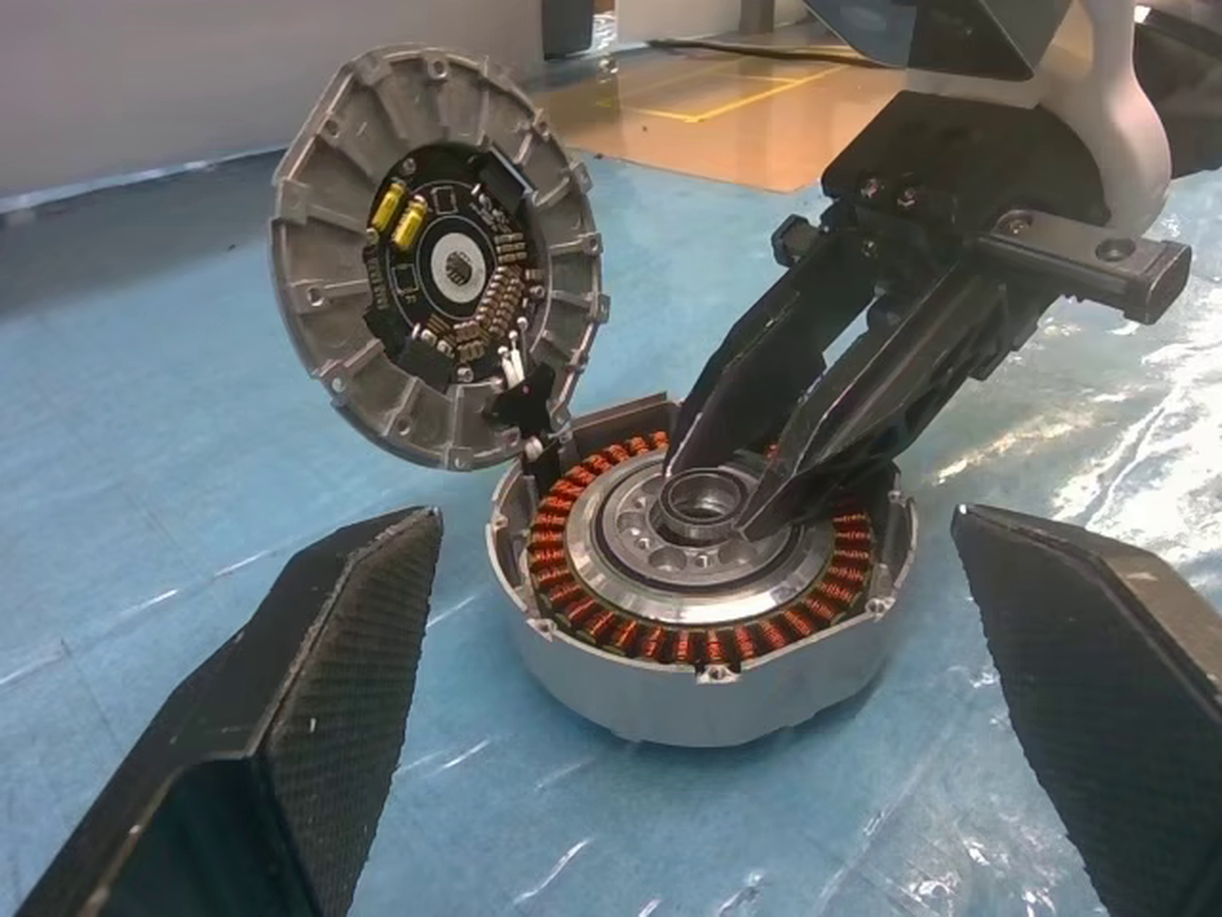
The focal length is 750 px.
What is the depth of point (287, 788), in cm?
6.1
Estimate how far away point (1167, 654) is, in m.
0.063
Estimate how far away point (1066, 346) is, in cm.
29.0
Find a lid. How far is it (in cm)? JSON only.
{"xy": [440, 247], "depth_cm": 17.1}
